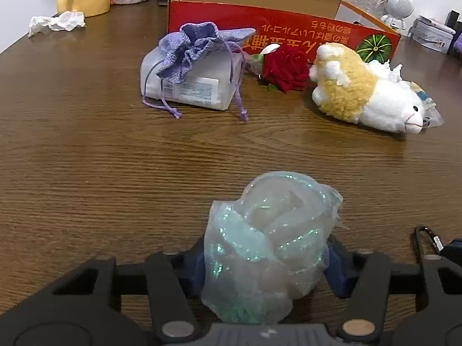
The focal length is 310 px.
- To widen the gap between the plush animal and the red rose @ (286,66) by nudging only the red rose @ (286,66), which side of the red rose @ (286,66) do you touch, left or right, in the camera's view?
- Right.
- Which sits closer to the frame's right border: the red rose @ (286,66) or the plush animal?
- The plush animal.
